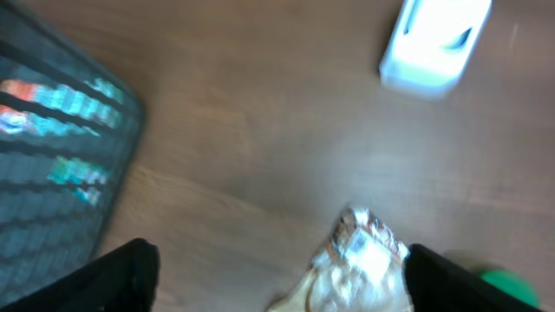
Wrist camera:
With respect to the fingers, the green lid is located on the right.
From where the picture was taken, the green lid is about 28.2cm away.
